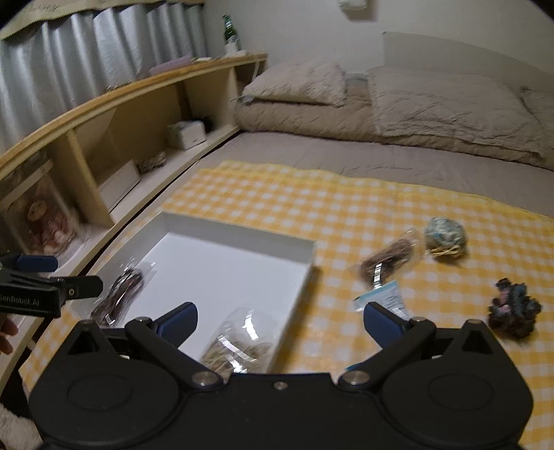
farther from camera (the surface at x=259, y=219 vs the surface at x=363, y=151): surface at x=363, y=151
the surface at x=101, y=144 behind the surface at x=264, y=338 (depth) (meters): 0.283
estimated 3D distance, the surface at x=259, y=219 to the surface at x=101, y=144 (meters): 0.548
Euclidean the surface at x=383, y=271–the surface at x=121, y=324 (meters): 0.420
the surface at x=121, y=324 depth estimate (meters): 0.330
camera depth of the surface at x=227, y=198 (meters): 0.593
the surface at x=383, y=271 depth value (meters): 0.381
